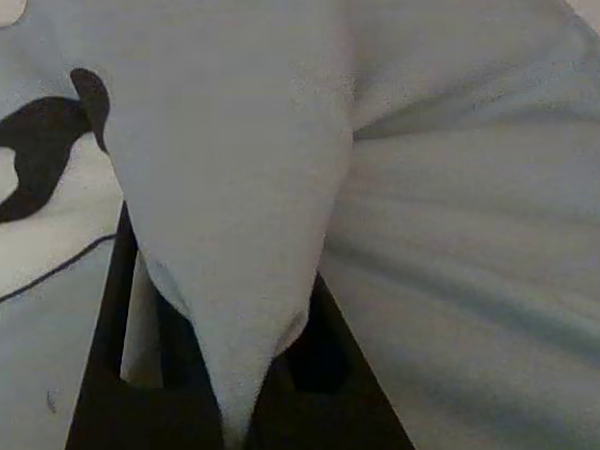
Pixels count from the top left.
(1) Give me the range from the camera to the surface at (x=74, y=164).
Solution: 5.9 inches.
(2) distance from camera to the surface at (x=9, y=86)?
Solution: 6.7 inches.
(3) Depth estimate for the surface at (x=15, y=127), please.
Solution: 6.3 inches.
